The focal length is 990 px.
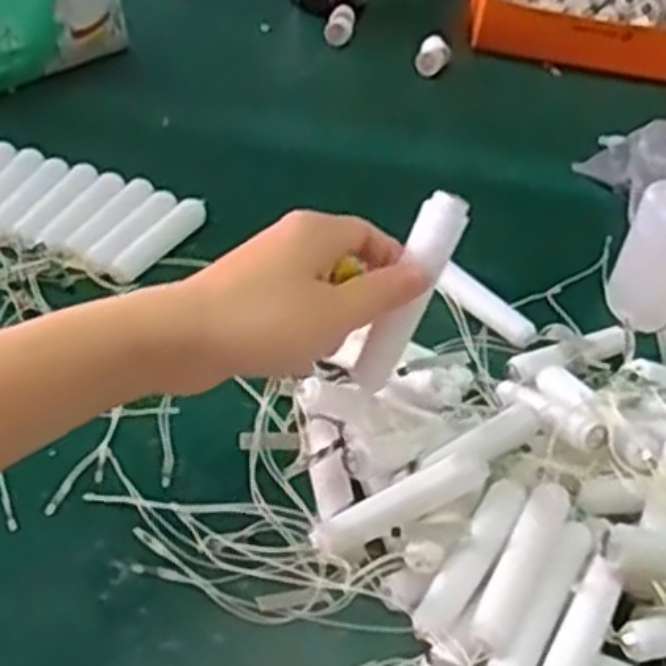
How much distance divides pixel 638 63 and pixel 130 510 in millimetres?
667

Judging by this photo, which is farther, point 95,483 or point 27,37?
point 27,37

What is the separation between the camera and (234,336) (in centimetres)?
35.7

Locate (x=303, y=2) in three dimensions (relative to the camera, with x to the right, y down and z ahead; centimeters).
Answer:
(-2.9, -32.3, 100.2)

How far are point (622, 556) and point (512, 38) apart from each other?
641 millimetres

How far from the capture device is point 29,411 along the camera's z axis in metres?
0.330

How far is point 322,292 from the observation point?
0.389 metres

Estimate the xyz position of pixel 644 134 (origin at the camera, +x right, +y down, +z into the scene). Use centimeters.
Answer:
(24.6, -15.6, 79.5)

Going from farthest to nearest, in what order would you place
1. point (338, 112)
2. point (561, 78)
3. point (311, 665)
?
point (561, 78) → point (338, 112) → point (311, 665)

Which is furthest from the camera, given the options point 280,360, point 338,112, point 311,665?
point 338,112

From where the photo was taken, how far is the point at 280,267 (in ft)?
1.256

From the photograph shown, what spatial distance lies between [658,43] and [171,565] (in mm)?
702

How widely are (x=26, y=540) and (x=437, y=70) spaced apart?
60.3 centimetres

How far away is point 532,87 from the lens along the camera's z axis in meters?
0.909

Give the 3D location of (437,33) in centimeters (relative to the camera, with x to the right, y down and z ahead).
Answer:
(9.5, -27.0, 92.2)

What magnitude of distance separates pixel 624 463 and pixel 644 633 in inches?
3.71

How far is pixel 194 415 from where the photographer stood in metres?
0.543

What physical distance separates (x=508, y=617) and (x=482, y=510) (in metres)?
0.056

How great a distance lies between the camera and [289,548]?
1.463ft

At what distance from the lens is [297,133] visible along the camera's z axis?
791 mm

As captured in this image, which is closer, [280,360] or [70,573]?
[280,360]

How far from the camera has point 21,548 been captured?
1.504 feet

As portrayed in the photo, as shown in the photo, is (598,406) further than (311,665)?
Yes
